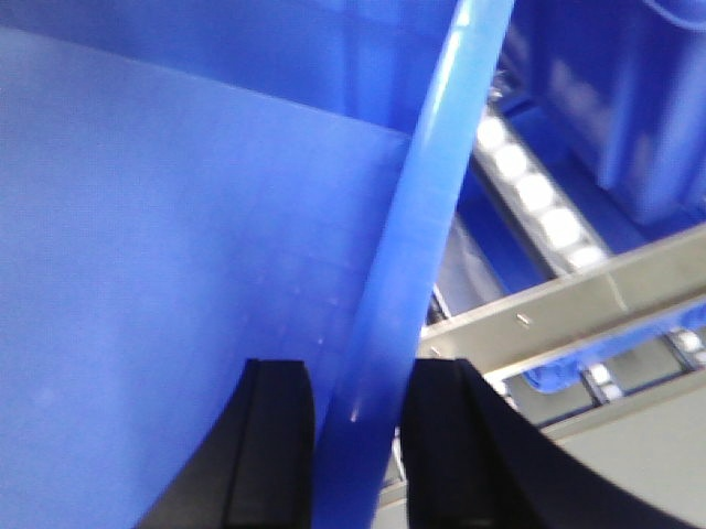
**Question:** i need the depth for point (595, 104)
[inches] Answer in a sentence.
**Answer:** It's about 14.0 in away.

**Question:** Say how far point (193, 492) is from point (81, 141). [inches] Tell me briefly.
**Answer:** approx 11.9 in

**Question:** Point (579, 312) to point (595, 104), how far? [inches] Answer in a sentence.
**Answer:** It comes to 5.4 in.

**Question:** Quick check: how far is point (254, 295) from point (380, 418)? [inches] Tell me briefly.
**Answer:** ~7.2 in

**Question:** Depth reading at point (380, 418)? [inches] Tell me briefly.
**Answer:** Approximately 4.5 in.

